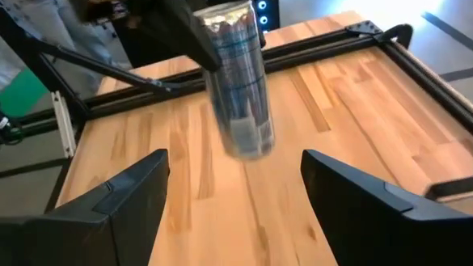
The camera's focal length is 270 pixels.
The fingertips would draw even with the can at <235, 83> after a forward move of 0.106 metres.
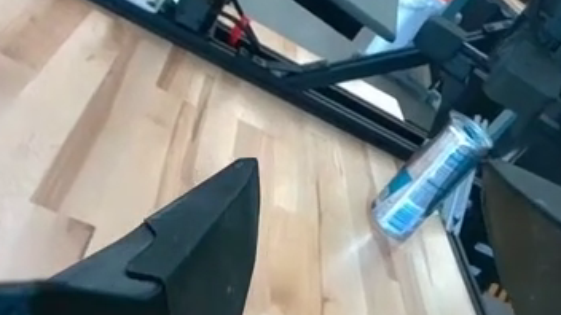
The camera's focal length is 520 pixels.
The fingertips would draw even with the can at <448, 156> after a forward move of 0.340 metres.
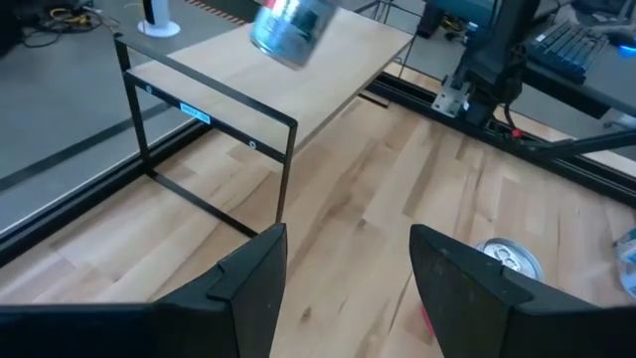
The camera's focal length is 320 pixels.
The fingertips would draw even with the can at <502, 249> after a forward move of 0.152 metres.
